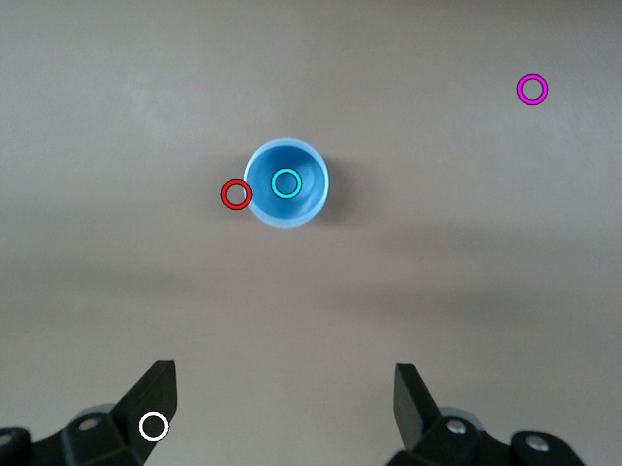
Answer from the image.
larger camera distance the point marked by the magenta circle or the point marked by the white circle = point marked by the magenta circle
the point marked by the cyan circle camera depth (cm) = 45.1
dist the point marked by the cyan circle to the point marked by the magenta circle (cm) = 30.0
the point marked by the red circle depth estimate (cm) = 45.8
